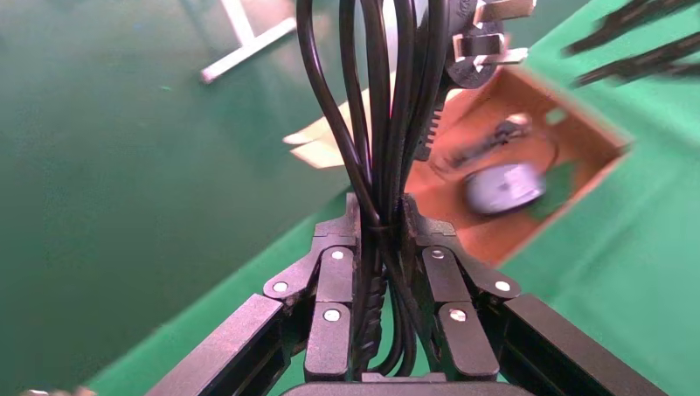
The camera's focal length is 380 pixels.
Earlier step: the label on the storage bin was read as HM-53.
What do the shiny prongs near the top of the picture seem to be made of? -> Metal
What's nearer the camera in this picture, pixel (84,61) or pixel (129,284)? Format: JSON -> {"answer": "pixel (129,284)"}
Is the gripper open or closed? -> Closed, holding something
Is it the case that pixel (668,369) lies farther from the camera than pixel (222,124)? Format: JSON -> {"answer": false}
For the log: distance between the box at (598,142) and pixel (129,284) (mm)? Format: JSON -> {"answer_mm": 636}
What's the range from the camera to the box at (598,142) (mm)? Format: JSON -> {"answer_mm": 453}
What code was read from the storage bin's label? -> HM-53
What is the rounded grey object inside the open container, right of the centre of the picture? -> It looks like a computer mouse.
